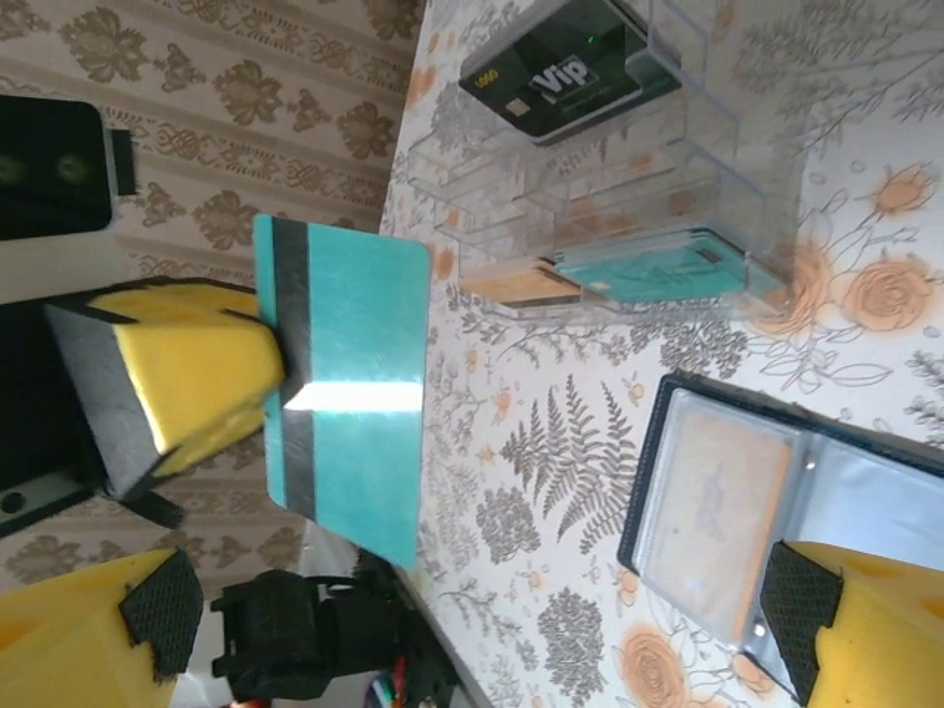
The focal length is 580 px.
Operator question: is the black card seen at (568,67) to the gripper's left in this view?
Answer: No.
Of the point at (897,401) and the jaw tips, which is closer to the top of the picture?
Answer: The point at (897,401) is closer to the top edge than the jaw tips.
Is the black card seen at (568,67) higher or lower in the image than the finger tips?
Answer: In the image, the black card seen at (568,67) appears higher than the finger tips.
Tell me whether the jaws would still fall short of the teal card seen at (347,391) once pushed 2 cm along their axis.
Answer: Yes.
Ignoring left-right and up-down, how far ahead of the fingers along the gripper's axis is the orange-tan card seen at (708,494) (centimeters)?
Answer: Roughly 13.3 cm.
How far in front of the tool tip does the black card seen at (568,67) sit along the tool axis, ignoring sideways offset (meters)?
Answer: 0.186 m more.
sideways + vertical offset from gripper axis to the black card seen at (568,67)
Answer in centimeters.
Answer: In the end effector's frame, pointing the fingers straight at the black card seen at (568,67) calls for a shift of 3.7 cm to the right and 7.9 cm up.
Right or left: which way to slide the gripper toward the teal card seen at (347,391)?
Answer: Left, that's it.
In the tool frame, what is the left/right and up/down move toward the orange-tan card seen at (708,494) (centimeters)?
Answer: It's 10.2 cm to the right and 9.2 cm down in the gripper's frame.
